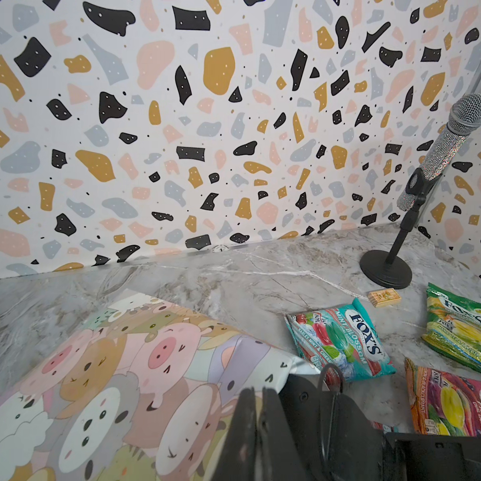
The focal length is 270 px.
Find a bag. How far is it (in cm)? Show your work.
Position in the image: (335, 336)
Endpoints: (332, 308), (348, 380)
Size in pixels = √((348 − 332)² + (380 − 308)²) = 74 px
Physical size ≈ 11.8 cm
Depth = focal length × physical size ÷ size in pixels = 270 × 11.8 ÷ 74 = 43.1 cm
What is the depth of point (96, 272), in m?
0.525
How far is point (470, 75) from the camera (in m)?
0.633
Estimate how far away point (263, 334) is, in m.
0.465
